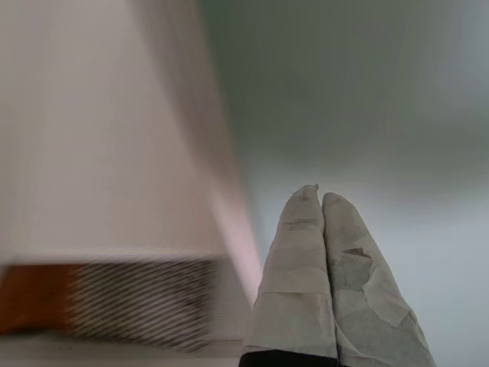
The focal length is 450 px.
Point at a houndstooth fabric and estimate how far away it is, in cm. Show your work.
Location: (140, 302)
Endpoints: (73, 292), (207, 306)
Size in the image = √((207 - 73)² + (306 - 292)²) = 135 px
Physical size ≈ 24.2 cm
Distance = focal length · physical size / size in the image = 450 · 24.2 / 135 = 80.7 cm
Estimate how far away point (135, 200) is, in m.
0.484
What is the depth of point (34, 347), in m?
0.876
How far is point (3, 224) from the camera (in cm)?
47.9
